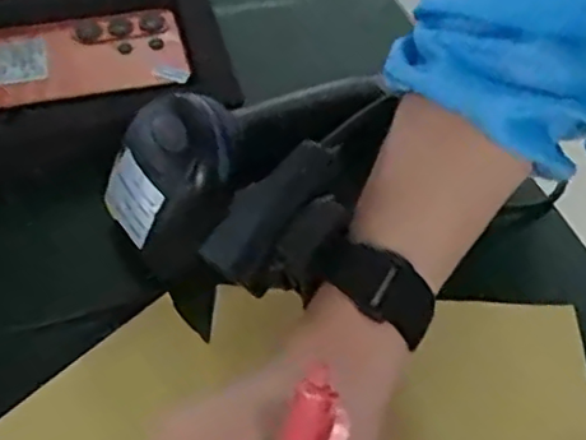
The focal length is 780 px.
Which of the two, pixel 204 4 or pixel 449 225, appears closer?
pixel 449 225

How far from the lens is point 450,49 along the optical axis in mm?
335

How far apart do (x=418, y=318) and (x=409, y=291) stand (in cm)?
1.3

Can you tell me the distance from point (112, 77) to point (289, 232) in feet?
0.660

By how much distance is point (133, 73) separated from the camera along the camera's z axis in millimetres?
481

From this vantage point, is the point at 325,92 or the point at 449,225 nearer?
the point at 449,225

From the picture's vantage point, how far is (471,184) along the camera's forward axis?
34.1 cm

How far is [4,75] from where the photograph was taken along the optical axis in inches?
18.62

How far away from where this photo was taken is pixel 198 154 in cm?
36.7

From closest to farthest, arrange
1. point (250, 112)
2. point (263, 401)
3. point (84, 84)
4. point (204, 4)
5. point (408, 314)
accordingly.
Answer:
point (263, 401) < point (408, 314) < point (250, 112) < point (84, 84) < point (204, 4)

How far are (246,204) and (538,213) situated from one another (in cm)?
19.1

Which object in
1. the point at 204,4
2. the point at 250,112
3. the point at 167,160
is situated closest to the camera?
the point at 167,160

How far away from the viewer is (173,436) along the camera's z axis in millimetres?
292

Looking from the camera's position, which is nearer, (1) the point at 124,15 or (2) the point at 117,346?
(2) the point at 117,346

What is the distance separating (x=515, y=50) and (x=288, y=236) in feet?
0.405

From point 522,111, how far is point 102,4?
309mm

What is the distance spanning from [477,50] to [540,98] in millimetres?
34

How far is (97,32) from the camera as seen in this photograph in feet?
1.654

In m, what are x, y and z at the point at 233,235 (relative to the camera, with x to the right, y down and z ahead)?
(-0.026, 0.007, 0.340)

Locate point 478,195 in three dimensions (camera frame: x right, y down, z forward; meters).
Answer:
(0.081, -0.011, 0.346)

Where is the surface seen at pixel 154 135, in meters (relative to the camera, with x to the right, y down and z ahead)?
(-0.067, -0.040, 0.374)

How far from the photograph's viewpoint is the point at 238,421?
28.5 centimetres

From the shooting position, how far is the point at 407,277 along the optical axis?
327 mm
